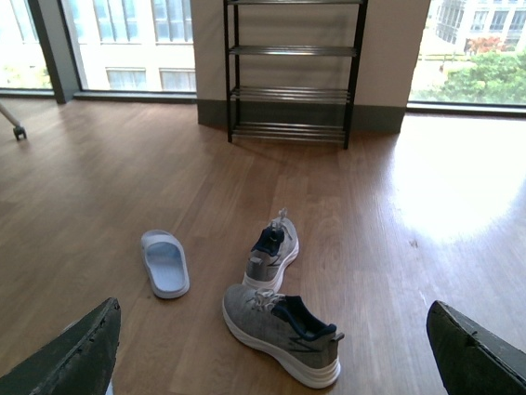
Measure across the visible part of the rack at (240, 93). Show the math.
Actual size ≈ 54.3 cm
Opposite edges: (226, 74), (357, 74)
Size in pixels = 357 - 226 = 131 px
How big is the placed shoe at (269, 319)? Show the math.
Actual size ≈ 24.4 cm
Opposite edges: (227, 290), (339, 366)
Size in pixels = √((339 - 227)² + (366 - 290)²) = 135 px
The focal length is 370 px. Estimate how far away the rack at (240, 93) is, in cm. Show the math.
Depth = focal length · actual size / size in pixels = 370 · 54.3 / 131 = 153.4 cm
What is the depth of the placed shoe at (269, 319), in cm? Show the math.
Depth = focal length · actual size / size in pixels = 370 · 24.4 / 135 = 66.9 cm
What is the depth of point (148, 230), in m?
1.007
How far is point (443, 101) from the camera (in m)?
1.919
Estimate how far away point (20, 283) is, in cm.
83.1
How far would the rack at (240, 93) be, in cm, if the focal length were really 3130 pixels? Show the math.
Depth = focal length · actual size / size in pixels = 3130 · 54.3 / 131 = 1297.4 cm
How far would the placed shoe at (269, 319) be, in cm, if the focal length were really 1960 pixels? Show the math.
Depth = focal length · actual size / size in pixels = 1960 · 24.4 / 135 = 354.3 cm
